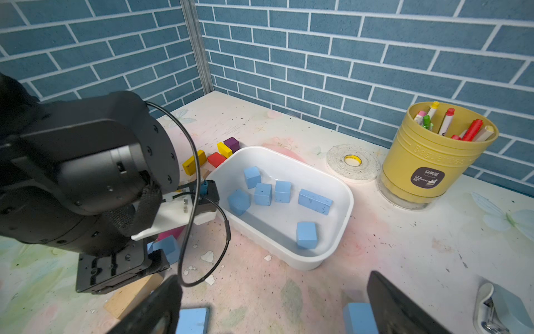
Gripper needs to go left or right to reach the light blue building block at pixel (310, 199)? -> Right
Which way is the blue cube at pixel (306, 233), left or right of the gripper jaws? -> Right
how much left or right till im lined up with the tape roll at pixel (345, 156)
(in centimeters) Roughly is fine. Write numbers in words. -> Right: nineteen centimetres
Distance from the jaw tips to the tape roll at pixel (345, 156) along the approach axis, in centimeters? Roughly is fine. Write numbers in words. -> Thirty-nine centimetres
